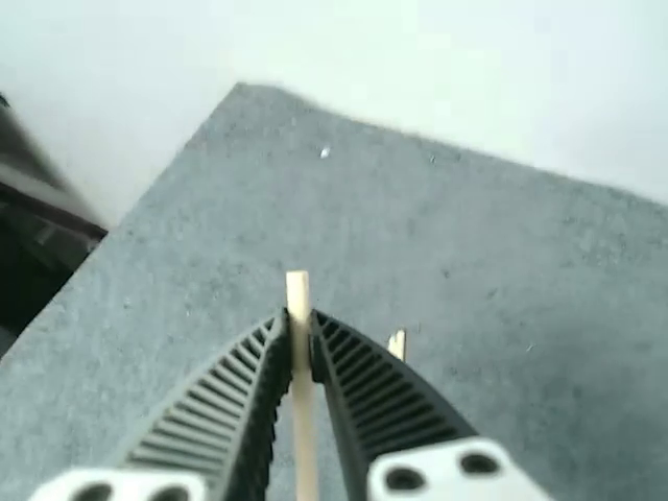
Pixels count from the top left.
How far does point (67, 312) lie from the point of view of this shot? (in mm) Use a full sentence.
Measured from the camera, point (67, 312) is 407 mm away.
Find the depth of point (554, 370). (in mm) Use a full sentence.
Point (554, 370) has a depth from the camera of 351 mm.
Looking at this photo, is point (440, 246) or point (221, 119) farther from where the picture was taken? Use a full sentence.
Between point (440, 246) and point (221, 119), the more distant from the lens is point (221, 119).
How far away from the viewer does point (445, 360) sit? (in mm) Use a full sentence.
The distance between the lens and point (445, 360) is 361 mm.
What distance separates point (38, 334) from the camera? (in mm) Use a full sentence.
From the lens, point (38, 334) is about 399 mm away.
